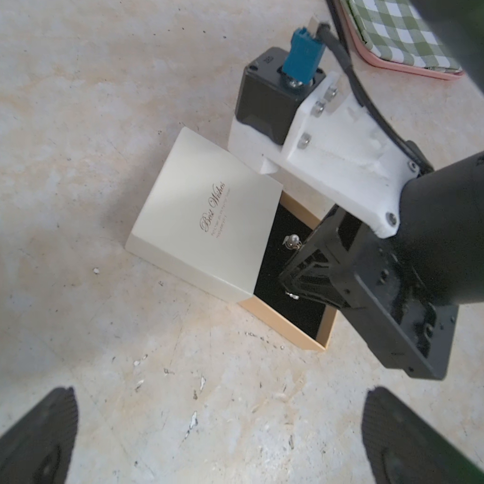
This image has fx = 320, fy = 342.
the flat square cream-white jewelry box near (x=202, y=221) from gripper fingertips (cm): 13
